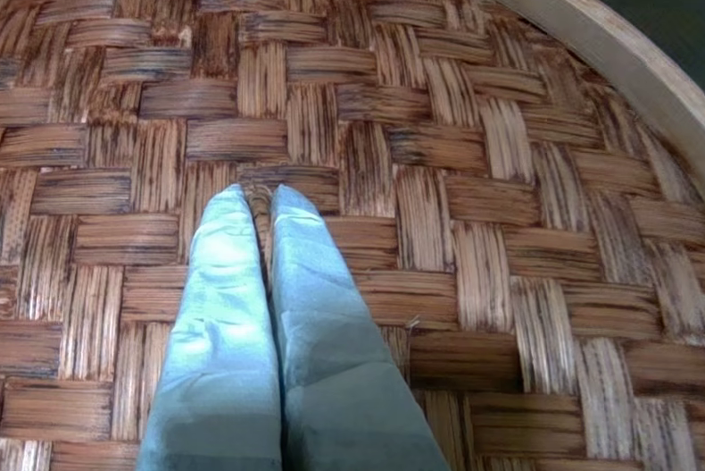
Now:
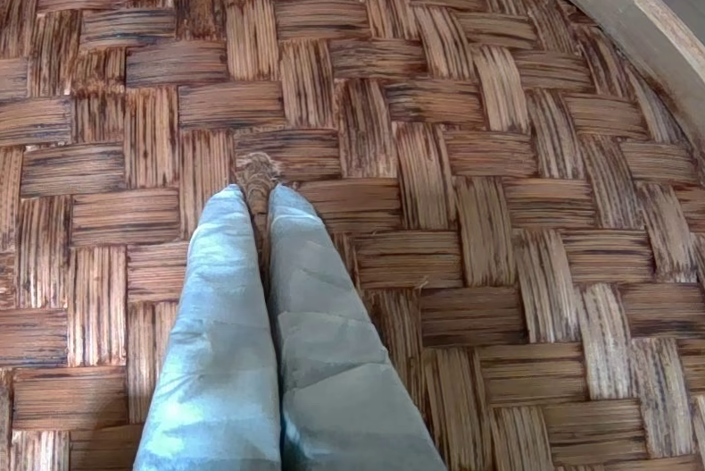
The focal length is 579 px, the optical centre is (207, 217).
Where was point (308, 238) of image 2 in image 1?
moved
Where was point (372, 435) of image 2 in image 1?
on the gripper
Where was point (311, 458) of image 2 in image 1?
on the gripper
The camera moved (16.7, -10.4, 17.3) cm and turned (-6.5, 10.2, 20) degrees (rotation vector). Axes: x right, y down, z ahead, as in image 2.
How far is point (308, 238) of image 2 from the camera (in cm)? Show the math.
Same point in image 1: it moved, so can't triangulate
Depth by eye ≈ 11.5 cm
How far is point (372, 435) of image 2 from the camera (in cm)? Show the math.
Same point in image 1: it moves with the camera, so can't triangulate
Depth by eye ≈ 8.0 cm
